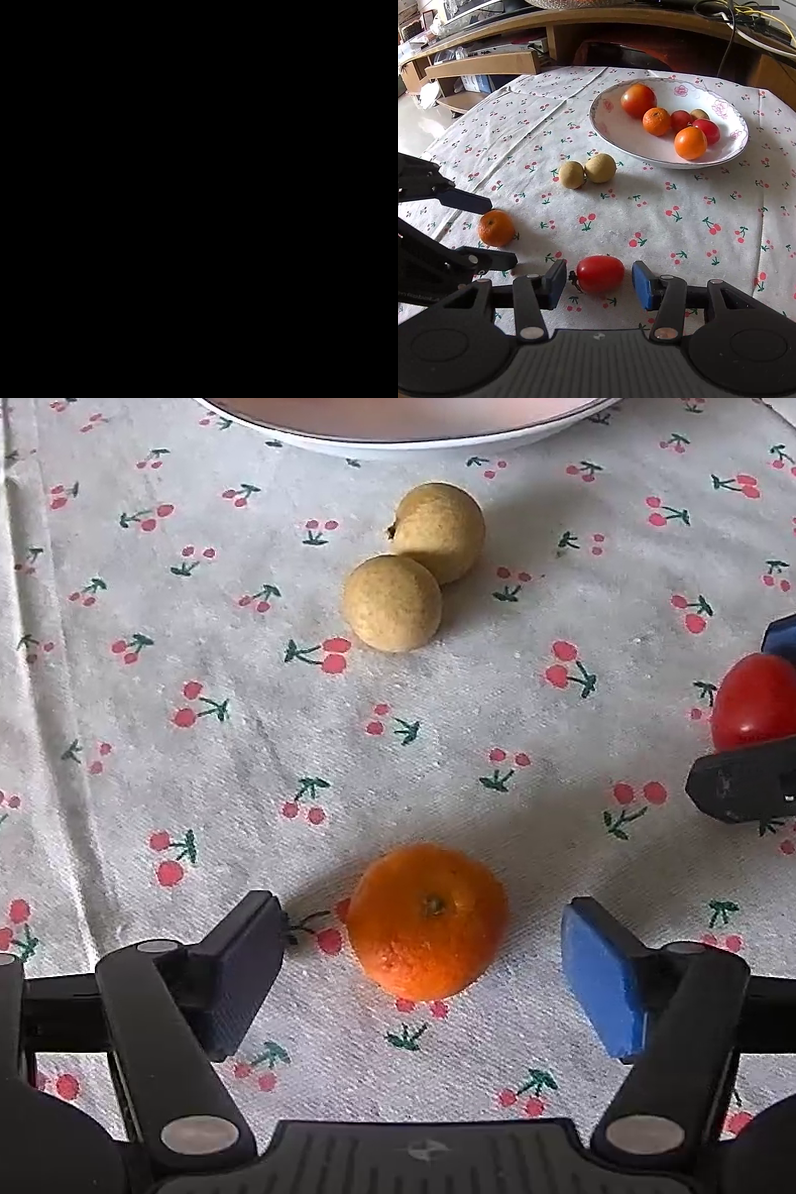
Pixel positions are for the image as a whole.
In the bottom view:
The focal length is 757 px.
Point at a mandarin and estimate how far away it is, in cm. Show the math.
Location: (427, 923)
Opposite edges: (389, 993), (459, 851)
Size in pixels = √((459 − 389)² + (993 − 851)²) = 158 px
Physical size ≈ 3.1 cm
Distance = focal length × physical size ÷ size in pixels = 757 × 3.1 ÷ 158 = 14.9 cm
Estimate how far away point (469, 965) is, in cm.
13.9
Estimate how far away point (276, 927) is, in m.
0.145
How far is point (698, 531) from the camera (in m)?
0.230
